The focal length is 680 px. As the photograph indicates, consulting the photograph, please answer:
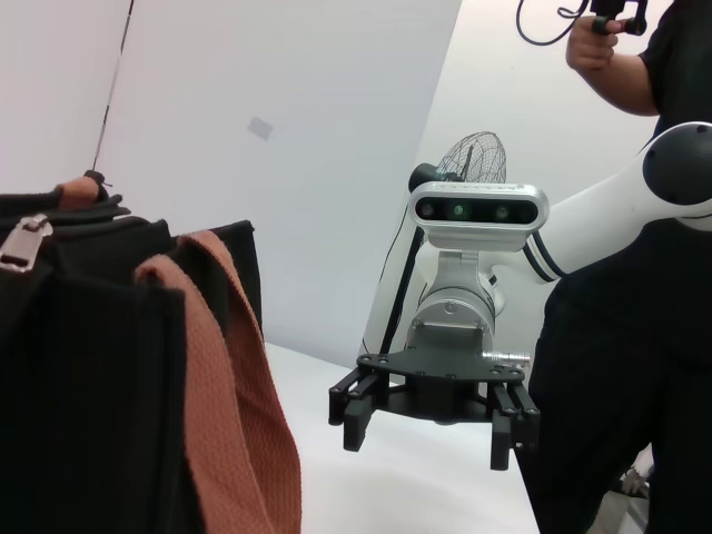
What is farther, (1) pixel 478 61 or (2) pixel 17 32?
(1) pixel 478 61

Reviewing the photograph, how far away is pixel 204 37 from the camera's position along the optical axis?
33.64 inches

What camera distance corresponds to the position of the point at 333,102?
33.58 inches

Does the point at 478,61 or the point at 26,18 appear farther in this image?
the point at 478,61

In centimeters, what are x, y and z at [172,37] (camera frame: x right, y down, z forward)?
(-22.1, -29.3, 85.9)

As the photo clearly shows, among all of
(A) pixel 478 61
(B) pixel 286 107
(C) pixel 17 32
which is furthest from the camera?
(A) pixel 478 61

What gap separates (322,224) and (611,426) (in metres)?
0.547

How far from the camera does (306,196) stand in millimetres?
878

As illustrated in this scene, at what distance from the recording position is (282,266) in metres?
0.898

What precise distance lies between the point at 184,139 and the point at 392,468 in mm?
497

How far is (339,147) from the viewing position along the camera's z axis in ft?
2.830

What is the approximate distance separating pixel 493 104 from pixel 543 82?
6.21 inches

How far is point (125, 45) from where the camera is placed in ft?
2.840

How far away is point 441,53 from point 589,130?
138.0cm

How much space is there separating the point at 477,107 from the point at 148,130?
138.9 cm

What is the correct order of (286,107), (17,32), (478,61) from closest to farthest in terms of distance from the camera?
(17,32) < (286,107) < (478,61)

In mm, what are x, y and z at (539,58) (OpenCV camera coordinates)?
(566, -630, 2031)

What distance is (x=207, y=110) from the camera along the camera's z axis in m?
0.871

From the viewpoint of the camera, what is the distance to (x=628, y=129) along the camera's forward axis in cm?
204.9

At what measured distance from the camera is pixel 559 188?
2087mm

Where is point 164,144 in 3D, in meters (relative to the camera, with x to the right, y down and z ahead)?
(-0.240, -0.164, 0.885)

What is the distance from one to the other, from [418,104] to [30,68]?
438 millimetres

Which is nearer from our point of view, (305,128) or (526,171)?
(305,128)
